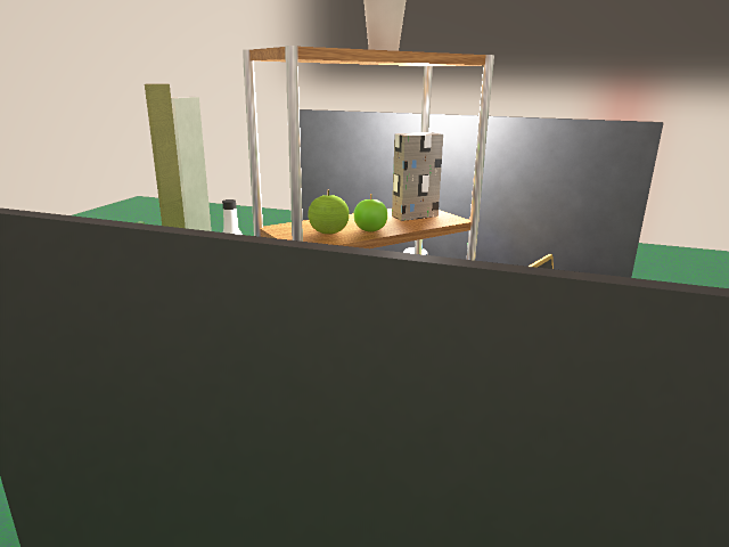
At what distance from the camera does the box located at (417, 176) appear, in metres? 0.98 m
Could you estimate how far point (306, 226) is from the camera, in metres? 0.96 m
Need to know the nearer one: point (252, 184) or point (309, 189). point (252, 184)
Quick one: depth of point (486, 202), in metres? 1.51 m
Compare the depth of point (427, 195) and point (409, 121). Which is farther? point (409, 121)
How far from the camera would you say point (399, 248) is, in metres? 1.64 m
